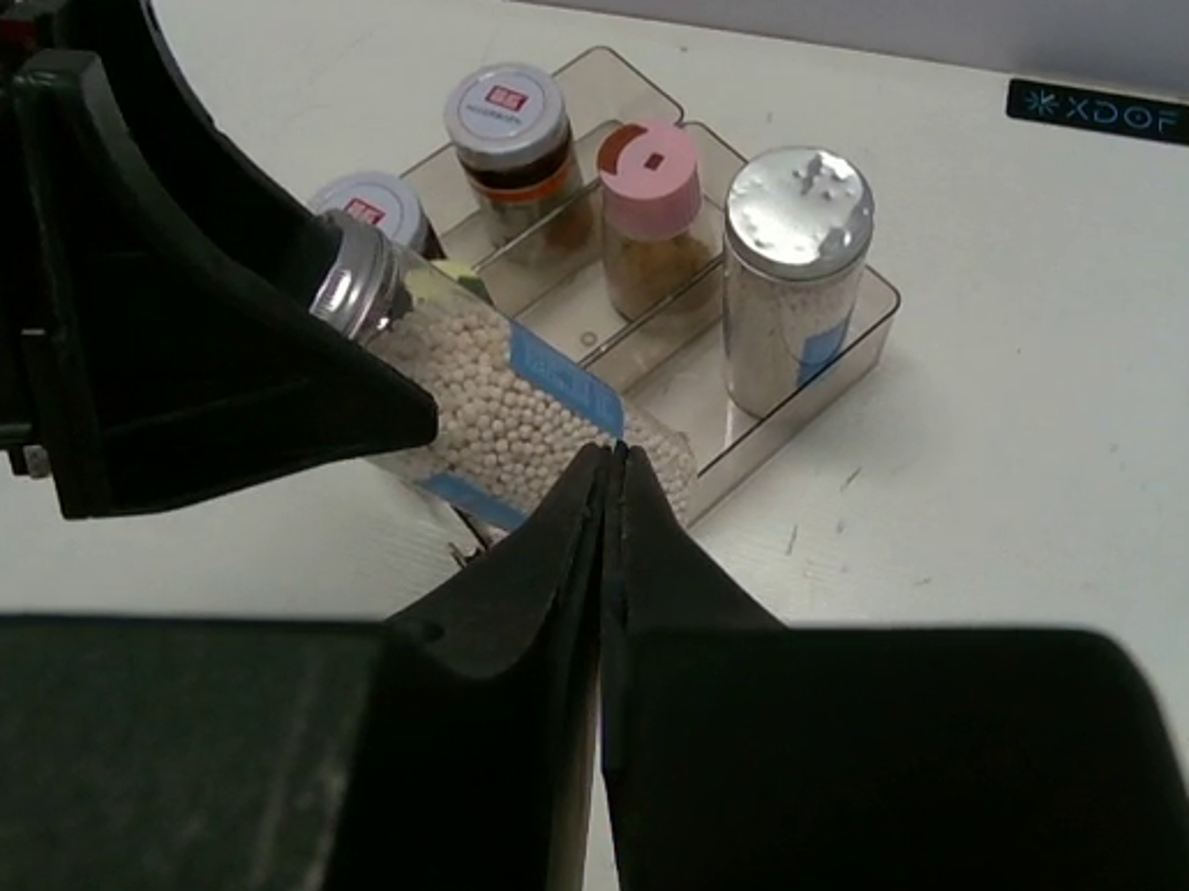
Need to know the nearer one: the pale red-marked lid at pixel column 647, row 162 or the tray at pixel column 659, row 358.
pale red-marked lid
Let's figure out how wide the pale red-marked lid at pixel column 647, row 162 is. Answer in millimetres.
43
